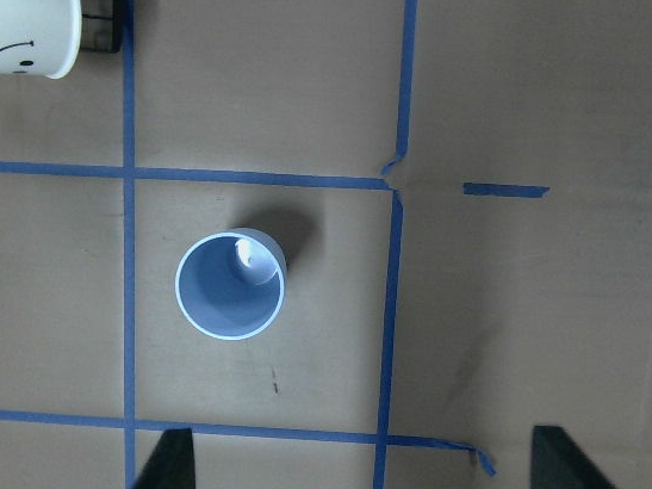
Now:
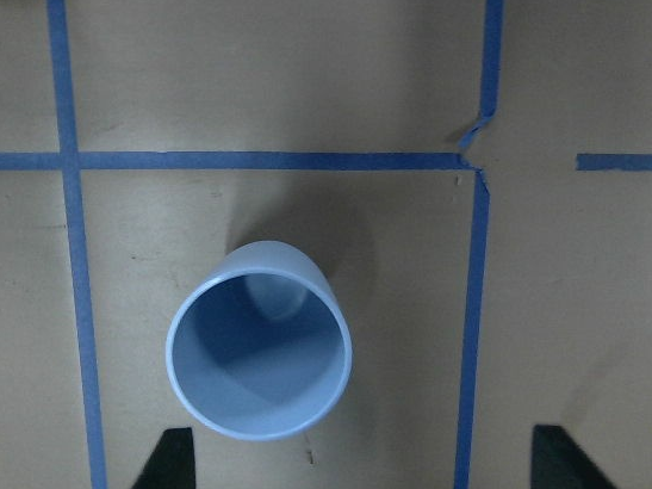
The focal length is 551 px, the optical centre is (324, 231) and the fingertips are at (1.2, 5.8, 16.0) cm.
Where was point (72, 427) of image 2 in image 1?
[114, 353]
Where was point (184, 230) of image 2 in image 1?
[197, 222]
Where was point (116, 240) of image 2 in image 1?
[153, 225]
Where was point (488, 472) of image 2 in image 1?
[404, 411]
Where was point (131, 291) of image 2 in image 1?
[161, 260]
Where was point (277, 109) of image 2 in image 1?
[262, 145]
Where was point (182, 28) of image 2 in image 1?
[205, 92]
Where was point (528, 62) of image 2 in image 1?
[428, 121]
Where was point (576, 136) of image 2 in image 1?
[462, 171]
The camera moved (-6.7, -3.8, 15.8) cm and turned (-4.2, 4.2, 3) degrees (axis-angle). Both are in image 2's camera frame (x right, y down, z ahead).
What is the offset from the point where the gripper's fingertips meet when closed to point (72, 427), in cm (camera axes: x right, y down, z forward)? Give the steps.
Match in image 1: (114, 353)
Lens distortion: small
With the camera's turn undone = (114, 353) rotated by (4.2, -4.2, -3) degrees = (76, 326)
Parallax in y = 326 - 427 = -101 px
Pixels from centre = 326 - 231 = 95 px
Depth = (focal length · move down - pixels from centre · move ahead) / parallax = (551 · (-3.8) - 95 · 15.8) / (-101) = (-2093.8 - 1501) / (-101) = -3594.8 / (-101) = 35.6 cm
Right of the camera = (x - centre x) · depth / focal length = (72 - 324) · 35.6 / 551 = -16.3 cm
Down from the camera = (y - centre y) · depth / focal length = (427 - 231) · 35.6 / 551 = 12.7 cm
From the fingertips = (right, down, depth) - fingertips = (-16.3, 12.7, 35.6) - (1.2, 5.8, 16.0) = (-17.5, 6.9, 19.6) cm
Would the fingertips close on that exact spot? no
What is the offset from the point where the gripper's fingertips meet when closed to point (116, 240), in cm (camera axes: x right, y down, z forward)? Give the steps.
Match in image 1: (153, 225)
Lens distortion: small
With the camera's turn undone = (153, 225) rotated by (4.2, -4.2, -3) degrees = (106, 194)
Parallax in y = 194 - 240 = -46 px
Pixels from centre = 194 - 231 = -37 px
Depth = (focal length · move down - pixels from centre · move ahead) / parallax = (551 · (-3.8) - (-37) · 15.8) / (-46) = (-2093.8 - (-584.6)) / (-46) = -1509.2 / (-46) = 32.8 cm
Right of the camera = (x - centre x) · depth / focal length = (116 - 324) · 32.8 / 551 = -12.4 cm
Down from the camera = (y - centre y) · depth / focal length = (240 - 231) · 32.8 / 551 = 0.5 cm
From the fingertips = (right, down, depth) - fingertips = (-12.4, 0.5, 32.8) - (1.2, 5.8, 16.0) = (-13.6, -5.3, 16.8) cm
Would the fingertips close on that exact spot? no
